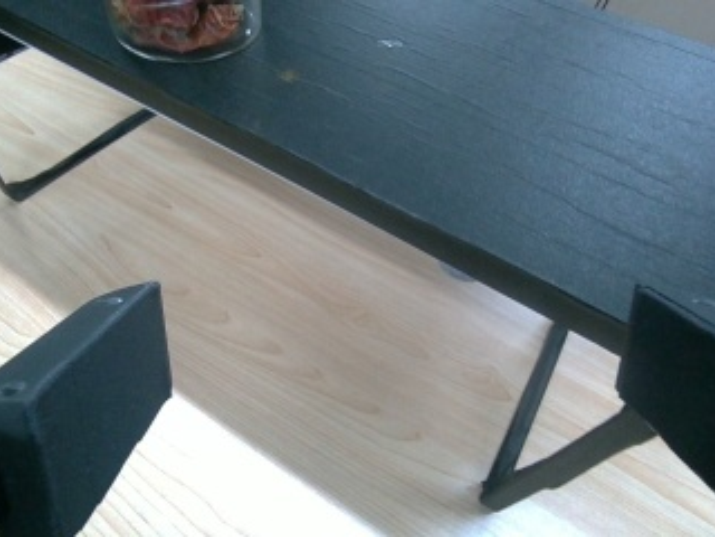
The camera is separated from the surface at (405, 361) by 0.362 m.
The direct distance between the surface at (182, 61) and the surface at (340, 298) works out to 0.229 m.
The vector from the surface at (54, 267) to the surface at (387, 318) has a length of 0.267 m.
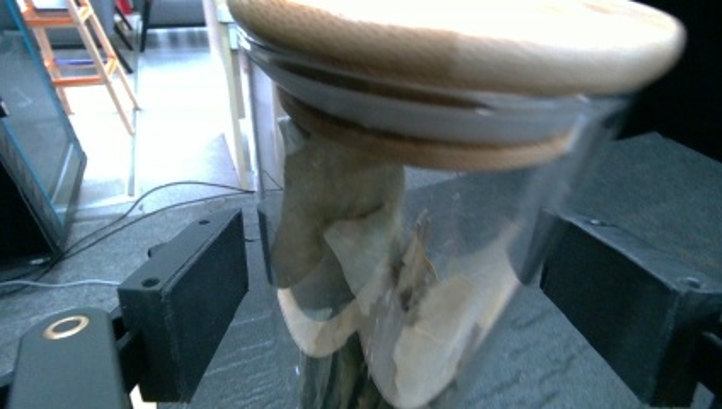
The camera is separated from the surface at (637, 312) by 0.070 m.
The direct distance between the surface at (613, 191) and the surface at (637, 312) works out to 0.282 m.
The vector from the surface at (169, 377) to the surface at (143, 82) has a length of 3.035 m.
